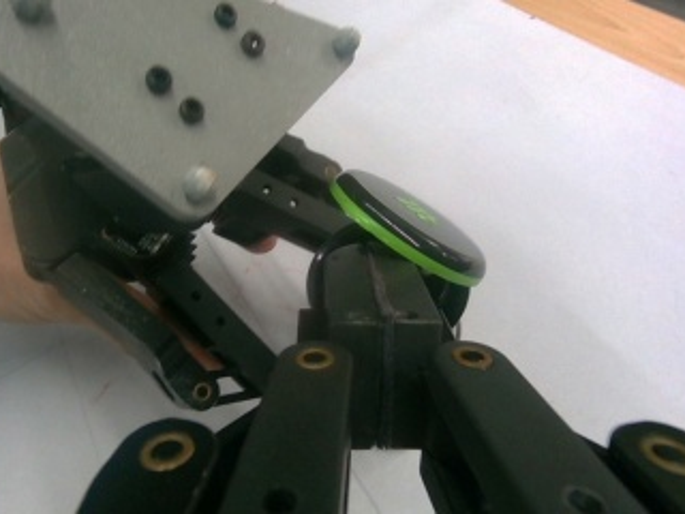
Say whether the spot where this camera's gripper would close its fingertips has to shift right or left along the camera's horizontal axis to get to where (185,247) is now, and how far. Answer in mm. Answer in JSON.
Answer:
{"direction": "left", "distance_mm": 48}

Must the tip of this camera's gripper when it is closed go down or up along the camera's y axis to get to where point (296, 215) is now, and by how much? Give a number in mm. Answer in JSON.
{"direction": "up", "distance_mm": 20}

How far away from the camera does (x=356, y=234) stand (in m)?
0.113

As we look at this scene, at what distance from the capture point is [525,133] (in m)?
0.286

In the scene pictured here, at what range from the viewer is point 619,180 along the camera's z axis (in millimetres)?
258

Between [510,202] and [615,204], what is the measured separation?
0.172ft

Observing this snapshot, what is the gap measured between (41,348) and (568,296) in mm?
265

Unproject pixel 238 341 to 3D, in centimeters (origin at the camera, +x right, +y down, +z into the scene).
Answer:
(-2.9, 2.4, 13.0)

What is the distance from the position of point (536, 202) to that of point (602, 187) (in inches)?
1.44

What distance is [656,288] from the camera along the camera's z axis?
22.1 centimetres

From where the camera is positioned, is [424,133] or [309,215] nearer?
[309,215]

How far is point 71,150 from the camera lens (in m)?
0.110

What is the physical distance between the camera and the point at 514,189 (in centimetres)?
26.3

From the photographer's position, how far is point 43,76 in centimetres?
7.1

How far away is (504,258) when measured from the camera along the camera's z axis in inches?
9.40

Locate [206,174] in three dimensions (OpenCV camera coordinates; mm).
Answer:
(-24, -14, 80)

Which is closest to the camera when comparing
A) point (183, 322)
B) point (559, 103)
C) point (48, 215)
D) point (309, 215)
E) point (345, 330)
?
point (345, 330)

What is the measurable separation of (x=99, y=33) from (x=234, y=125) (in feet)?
0.086

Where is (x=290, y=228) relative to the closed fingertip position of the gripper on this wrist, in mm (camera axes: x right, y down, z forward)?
(-22, -16, 45)

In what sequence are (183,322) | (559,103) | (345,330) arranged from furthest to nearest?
(559,103), (183,322), (345,330)

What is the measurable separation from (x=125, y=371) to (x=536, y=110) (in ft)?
0.927

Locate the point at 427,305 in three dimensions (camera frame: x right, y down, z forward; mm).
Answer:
(14, 8, 81)

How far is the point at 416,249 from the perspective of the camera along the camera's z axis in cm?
9.8

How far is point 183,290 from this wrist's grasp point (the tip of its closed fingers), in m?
0.049

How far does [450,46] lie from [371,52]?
2.29 inches

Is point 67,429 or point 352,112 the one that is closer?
point 67,429

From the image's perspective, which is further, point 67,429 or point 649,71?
point 649,71
